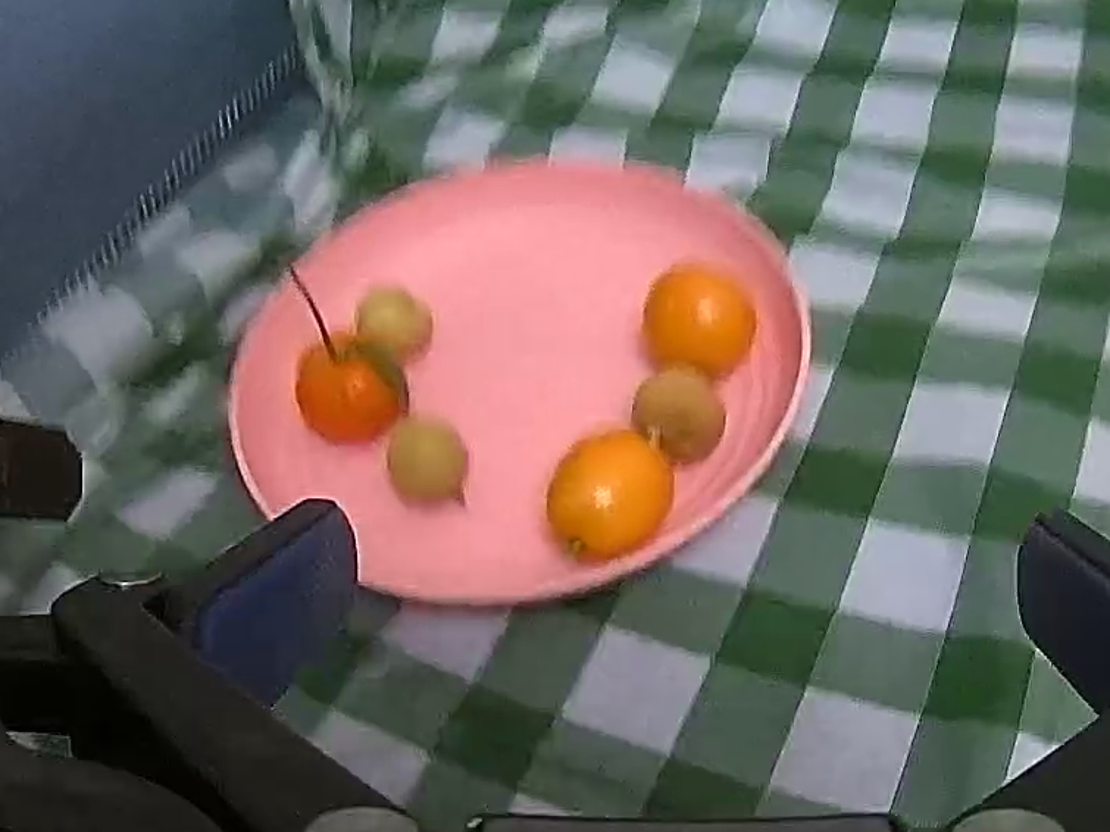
- Looking at this photo, what's the depth of the tan fruit near (679,406)?
- about 33.7 centimeters
- How far away from the viewer does the pink plate near (532,266) sit?
- about 41.6 centimeters
- Is the small orange near (613,485)'s width bigger than 5 centimeters? Return a boolean.
- false
- Checking: how far is the small orange near (613,485) from my camera right now?
- about 30.8 centimeters
